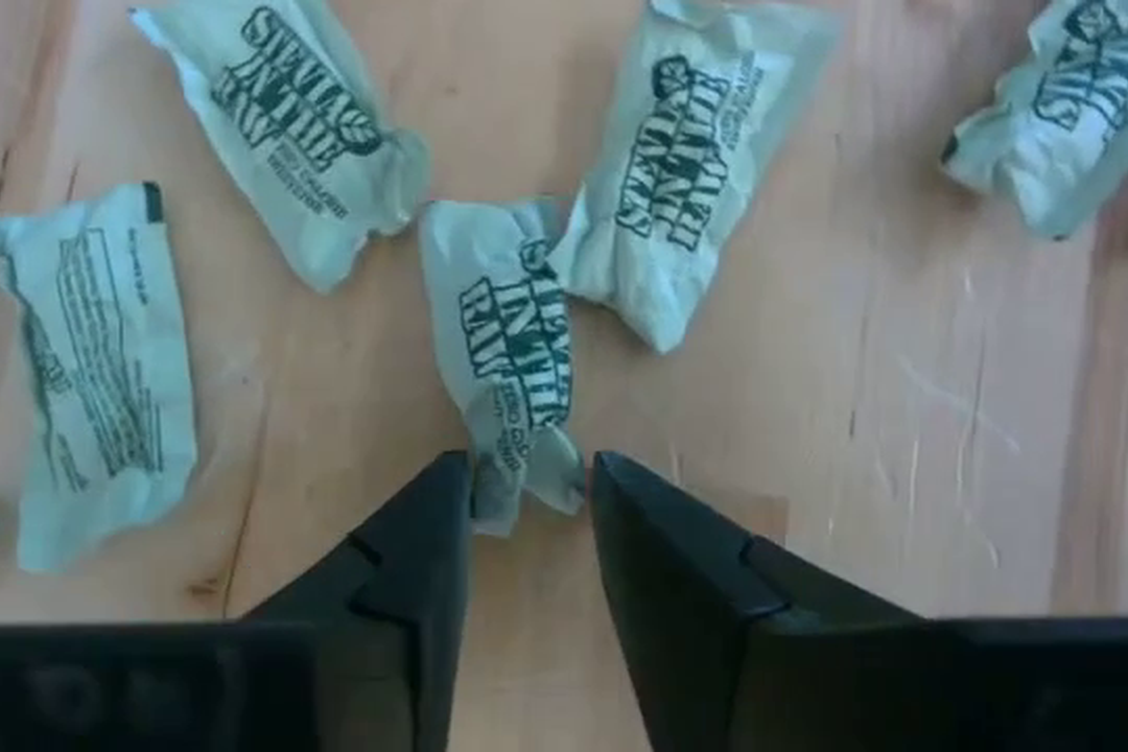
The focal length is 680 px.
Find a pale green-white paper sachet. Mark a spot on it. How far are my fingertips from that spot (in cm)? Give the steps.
Where the fingertips would meet: pixel (547, 487), depth ~ 10.9 cm
Pale green-white paper sachet: pixel (82, 260), depth ~ 10.6 cm
Ahead = object depth - fingertip depth = 10.6 - 10.9 = -0.3 cm
Right of the fingertips ~ -7.3 cm
Down from the fingertips ~ -3.6 cm
Straight-line distance = sqrt(ahead**2 + right**2 + down**2) = sqrt((-0.3)**2 + (-7.3)**2 + (-3.6)**2) = 8.1 cm
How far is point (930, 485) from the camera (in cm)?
10.9
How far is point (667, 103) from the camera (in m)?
0.106
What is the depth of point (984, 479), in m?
0.109
